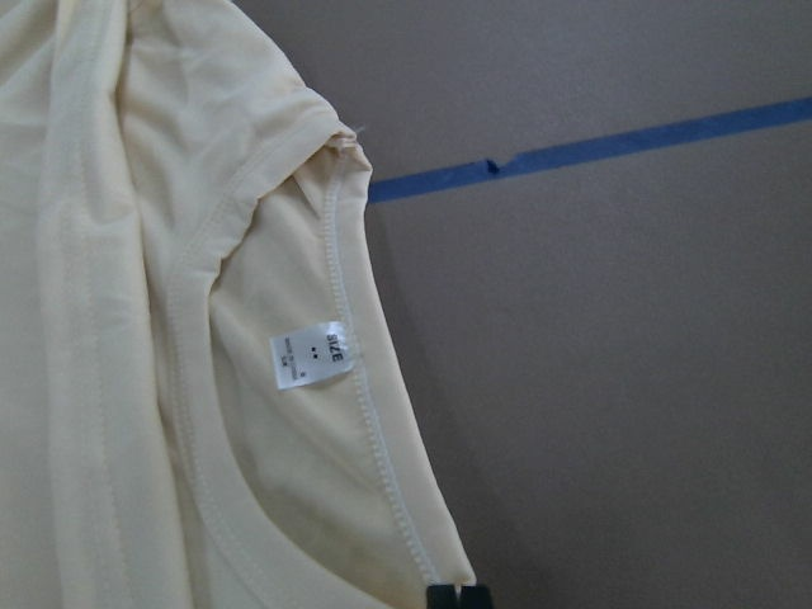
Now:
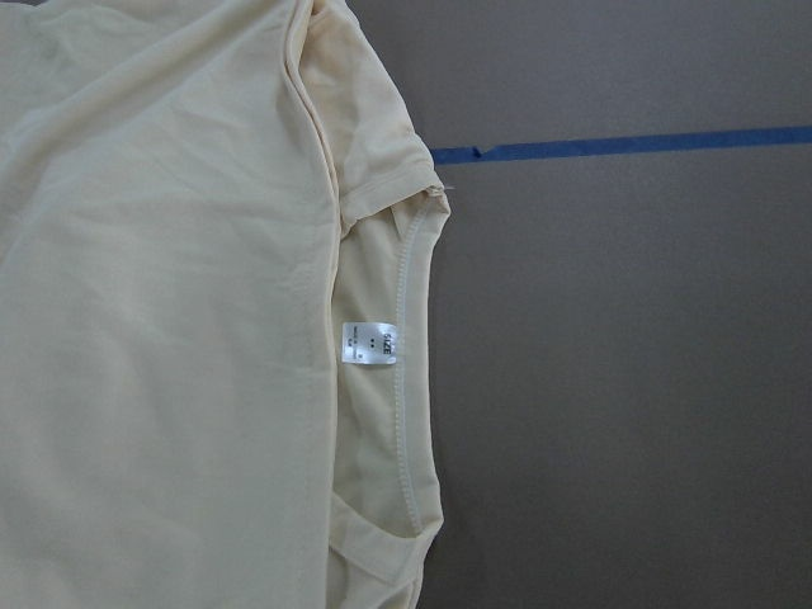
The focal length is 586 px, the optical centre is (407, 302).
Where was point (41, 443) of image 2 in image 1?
out of view
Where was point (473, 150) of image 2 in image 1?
[487, 164]
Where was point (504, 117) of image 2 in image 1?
[520, 115]
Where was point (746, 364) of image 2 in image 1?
out of view
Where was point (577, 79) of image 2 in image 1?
[609, 53]
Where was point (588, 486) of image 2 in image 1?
out of view
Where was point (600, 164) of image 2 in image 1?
[666, 160]
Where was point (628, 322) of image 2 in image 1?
[760, 381]
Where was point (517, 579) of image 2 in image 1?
out of view
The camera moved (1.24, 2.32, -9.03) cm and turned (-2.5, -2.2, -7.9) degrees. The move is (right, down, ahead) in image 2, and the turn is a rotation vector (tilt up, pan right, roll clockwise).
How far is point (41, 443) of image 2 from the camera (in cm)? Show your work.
Match in image 1: out of view, so can't triangulate
Depth by eye ≈ 26.8 cm
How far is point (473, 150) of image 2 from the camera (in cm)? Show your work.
Match in image 1: (487, 164)
Lens distortion: small
With the camera's turn undone = (487, 164) rotated by (2.5, 2.2, 7.9) degrees = (531, 150)
Parallax in x = 531 - 473 = 58 px
Pixels from centre = 531 - 407 = 124 px
Depth = (focal length * move right - pixels from centre * move ahead) / parallax = (586 * 1.24 - 124 * (-9.03)) / 58 = (726.64 - (-1119.72)) / 58 = 1846.36 / 58 = 31.8 cm
